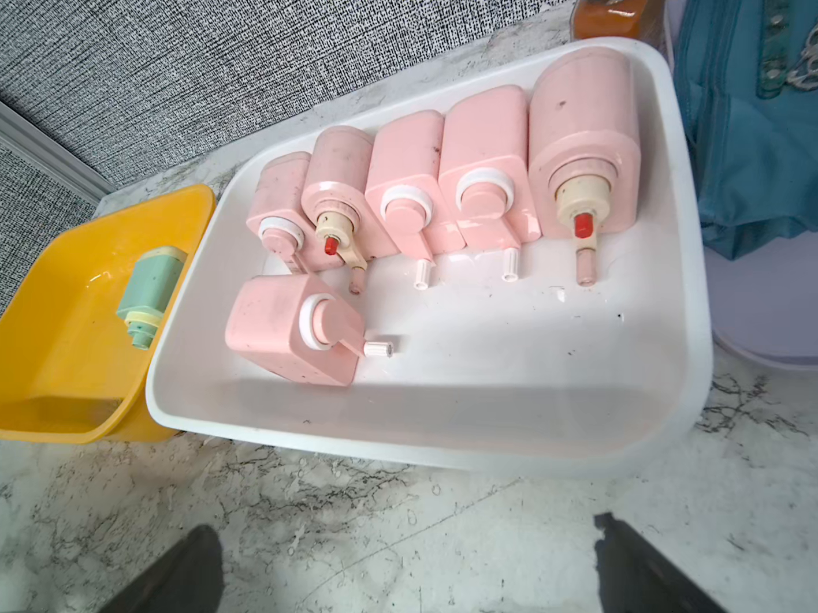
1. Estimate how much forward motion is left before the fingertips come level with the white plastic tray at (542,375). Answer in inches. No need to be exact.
6 in
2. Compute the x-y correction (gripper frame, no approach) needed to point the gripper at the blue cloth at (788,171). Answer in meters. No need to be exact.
right: 0.19 m / up: 0.07 m
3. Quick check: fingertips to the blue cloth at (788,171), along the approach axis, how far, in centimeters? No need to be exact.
15 cm
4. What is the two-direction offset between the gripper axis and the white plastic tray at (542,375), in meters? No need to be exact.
right: 0.08 m / down: 0.04 m
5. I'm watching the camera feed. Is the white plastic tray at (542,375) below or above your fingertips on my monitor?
above
